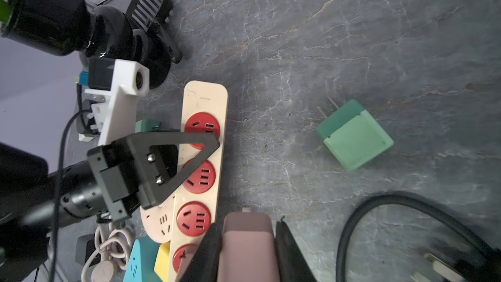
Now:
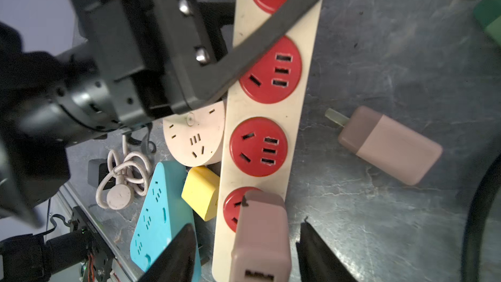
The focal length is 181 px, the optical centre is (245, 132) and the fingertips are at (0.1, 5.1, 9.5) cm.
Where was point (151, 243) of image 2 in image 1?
out of view
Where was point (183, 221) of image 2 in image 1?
out of view
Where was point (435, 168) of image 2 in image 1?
[319, 235]
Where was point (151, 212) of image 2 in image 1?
out of view
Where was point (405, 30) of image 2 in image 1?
[290, 138]
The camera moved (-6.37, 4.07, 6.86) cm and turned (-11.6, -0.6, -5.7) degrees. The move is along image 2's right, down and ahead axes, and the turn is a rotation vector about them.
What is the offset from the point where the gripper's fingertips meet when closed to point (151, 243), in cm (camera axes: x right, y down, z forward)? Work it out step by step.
Same point in image 1: out of view, so can't triangulate
Estimated depth ≈ 22.4 cm
Right of the camera ≈ -11.7 cm
Down from the camera ≈ 12.9 cm
From the fingertips = (right, down, depth) − fingertips = (-11.7, 12.9, 22.4) − (0.1, 5.1, 9.5) = (-11.8, 7.8, 12.9) cm
Is that point where the fingertips would close? no
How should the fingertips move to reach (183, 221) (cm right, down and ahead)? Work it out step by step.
Same point in image 1: out of view, so can't triangulate
Estimated depth ≈ 21.4 cm
Right of the camera ≈ -7.4 cm
Down from the camera ≈ 9.9 cm
From the fingertips = (right, down, depth) − fingertips = (-7.4, 9.9, 21.4) − (0.1, 5.1, 9.5) = (-7.5, 4.8, 11.9) cm
Is that point where the fingertips would close? no
